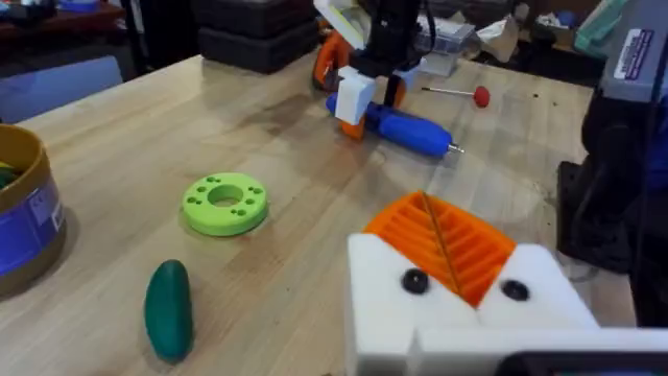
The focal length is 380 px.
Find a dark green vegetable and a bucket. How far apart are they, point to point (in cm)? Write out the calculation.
Dark green vegetable: at (168, 306), depth ≈ 28.7 cm
Bucket: at (33, 226), depth ≈ 30.3 cm
Offset in the image plane ≈ 12.9 cm
Depth offset = 30.3 − 28.7 = 1.6 cm
Total distance = √(offset in the image plane² + depth offset²) = √(12.9² + 1.6²) = 13.0 cm
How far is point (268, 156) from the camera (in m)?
0.513
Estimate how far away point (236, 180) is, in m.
0.431
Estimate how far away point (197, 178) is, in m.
0.463
